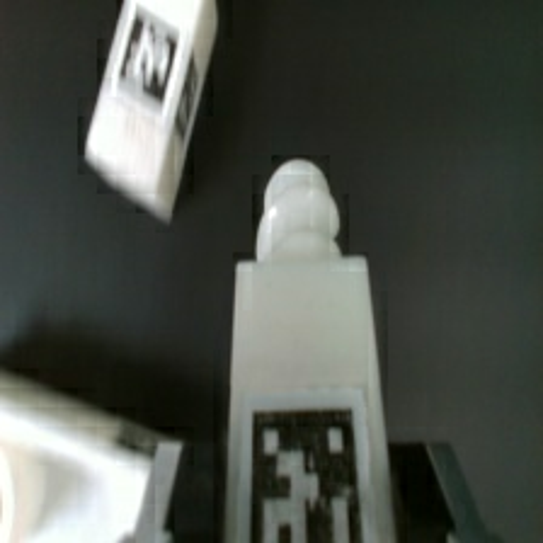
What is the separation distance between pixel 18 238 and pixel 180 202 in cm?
7.6

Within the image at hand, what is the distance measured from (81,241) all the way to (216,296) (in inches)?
2.60

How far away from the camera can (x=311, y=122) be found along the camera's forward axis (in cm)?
19.3

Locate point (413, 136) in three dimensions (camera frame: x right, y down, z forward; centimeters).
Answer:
(7.0, -3.7, 19.6)

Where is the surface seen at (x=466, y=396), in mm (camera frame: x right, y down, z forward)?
(95, 36, 192)

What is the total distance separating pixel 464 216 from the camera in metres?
0.20

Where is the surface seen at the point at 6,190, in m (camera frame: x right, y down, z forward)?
(-0.129, -0.021, 0.183)

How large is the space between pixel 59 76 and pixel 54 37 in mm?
11

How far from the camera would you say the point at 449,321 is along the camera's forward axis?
0.19 meters

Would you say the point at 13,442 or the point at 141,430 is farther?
the point at 141,430

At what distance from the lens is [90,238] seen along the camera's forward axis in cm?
18.4

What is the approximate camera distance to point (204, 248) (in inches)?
7.35

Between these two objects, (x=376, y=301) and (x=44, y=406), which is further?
(x=376, y=301)

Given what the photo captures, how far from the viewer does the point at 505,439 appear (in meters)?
0.19

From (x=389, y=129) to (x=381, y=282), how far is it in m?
0.04

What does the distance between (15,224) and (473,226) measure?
0.23 m

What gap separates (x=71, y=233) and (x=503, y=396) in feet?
0.71

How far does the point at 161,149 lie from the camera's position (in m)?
0.16

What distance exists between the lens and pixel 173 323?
7.26 inches

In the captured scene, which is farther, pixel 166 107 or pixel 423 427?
pixel 423 427

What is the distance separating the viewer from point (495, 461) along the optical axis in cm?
19.2
